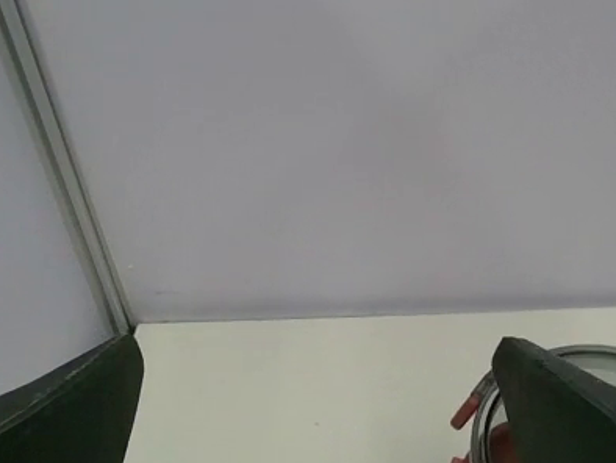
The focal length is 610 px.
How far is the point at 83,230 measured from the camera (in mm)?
773

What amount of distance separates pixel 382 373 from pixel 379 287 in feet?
0.422

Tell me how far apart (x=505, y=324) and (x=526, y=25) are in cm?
38.0

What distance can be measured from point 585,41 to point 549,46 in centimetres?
3.7

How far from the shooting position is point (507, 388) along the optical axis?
5.66 inches

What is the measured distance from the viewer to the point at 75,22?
2.134ft

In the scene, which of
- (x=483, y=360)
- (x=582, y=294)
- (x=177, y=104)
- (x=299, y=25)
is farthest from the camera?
(x=582, y=294)

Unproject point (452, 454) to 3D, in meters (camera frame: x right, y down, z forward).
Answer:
(0.158, 0.243, 0.642)

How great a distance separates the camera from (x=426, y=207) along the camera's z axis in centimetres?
75.8

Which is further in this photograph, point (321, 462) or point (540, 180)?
point (540, 180)

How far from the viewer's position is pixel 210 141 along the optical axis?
720 millimetres

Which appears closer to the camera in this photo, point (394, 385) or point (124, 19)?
point (124, 19)

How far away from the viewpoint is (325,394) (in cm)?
73.3

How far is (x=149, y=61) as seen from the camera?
670 mm

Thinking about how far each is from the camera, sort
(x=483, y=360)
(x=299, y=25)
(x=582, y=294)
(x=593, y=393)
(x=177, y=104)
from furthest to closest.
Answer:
(x=582, y=294) > (x=483, y=360) > (x=177, y=104) > (x=299, y=25) > (x=593, y=393)

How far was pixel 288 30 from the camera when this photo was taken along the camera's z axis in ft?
2.118

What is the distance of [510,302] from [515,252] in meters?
0.085

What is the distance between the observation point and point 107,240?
2.649 ft

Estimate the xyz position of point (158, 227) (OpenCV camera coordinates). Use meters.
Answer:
(-0.191, -0.004, 0.793)

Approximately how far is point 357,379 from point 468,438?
0.156 m

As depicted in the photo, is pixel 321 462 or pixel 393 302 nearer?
pixel 321 462

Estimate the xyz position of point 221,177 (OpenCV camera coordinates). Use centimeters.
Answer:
(-10.4, -6.4, 74.7)

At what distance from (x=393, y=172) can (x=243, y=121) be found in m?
0.186
